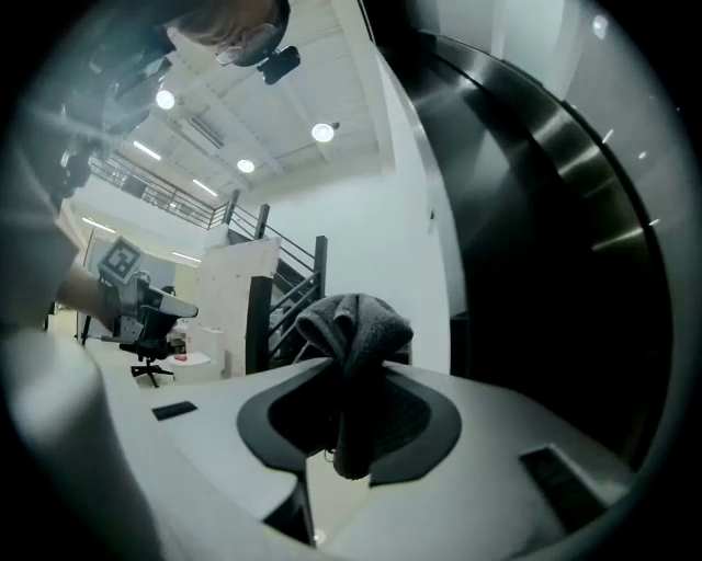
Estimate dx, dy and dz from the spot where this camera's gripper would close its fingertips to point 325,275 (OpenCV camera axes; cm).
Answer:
(-39.7, -2.6, 236.9)

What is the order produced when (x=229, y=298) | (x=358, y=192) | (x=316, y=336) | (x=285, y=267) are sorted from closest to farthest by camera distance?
(x=316, y=336) < (x=229, y=298) < (x=285, y=267) < (x=358, y=192)

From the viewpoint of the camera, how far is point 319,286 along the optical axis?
236.0cm

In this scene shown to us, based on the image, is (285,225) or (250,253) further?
(285,225)

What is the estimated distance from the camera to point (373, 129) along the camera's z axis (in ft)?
11.414

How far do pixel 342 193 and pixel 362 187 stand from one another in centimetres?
52.3

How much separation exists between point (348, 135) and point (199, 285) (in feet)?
15.770

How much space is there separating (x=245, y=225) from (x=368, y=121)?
4.052 metres

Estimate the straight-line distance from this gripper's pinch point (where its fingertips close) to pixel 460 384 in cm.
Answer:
7.4

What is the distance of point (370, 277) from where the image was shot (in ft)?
10.990

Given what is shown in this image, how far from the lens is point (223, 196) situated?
189.38 inches

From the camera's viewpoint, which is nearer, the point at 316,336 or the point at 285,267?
the point at 316,336

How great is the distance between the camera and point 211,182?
4.315m

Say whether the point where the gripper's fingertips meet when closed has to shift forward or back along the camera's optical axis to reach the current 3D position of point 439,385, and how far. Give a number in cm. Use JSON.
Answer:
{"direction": "back", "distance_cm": 4.3}

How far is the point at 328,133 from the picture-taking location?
2.988 meters

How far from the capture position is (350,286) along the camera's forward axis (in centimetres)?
342.9

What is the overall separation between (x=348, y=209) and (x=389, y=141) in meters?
2.182

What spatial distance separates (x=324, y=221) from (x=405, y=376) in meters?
4.120

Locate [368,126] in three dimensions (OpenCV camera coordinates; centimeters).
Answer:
(41.9, -381.1, 339.5)

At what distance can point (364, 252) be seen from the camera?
3483 millimetres

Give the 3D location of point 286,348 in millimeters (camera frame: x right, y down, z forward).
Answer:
(-1032, 1199, 2379)

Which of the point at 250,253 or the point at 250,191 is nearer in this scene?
the point at 250,253

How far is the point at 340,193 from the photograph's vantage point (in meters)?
3.989

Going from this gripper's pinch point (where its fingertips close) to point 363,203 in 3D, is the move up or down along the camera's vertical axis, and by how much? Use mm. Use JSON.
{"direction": "up", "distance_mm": 1741}

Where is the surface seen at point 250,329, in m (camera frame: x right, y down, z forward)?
(-0.857, 0.472, 1.227)

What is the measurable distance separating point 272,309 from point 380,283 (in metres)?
2.254

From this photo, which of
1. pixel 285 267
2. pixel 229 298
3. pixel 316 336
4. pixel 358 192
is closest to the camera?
pixel 316 336
